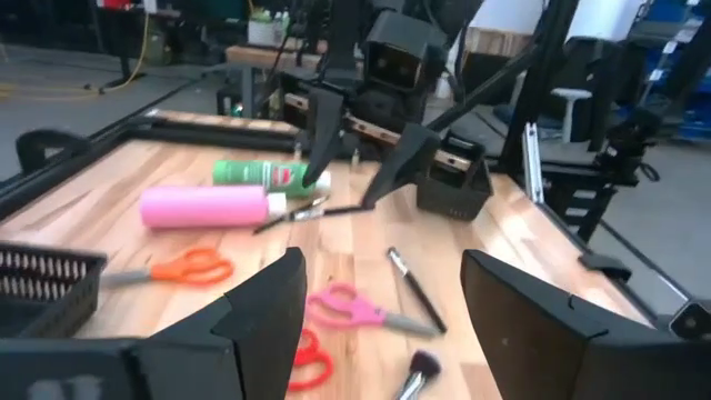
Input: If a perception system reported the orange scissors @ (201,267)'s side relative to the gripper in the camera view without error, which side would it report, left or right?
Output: Left.
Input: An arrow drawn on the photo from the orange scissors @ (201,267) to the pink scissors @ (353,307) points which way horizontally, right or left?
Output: Right.
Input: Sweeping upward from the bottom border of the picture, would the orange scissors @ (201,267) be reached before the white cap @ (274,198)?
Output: Yes.
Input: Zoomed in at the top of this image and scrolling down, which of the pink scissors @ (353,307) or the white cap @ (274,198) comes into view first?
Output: The white cap.
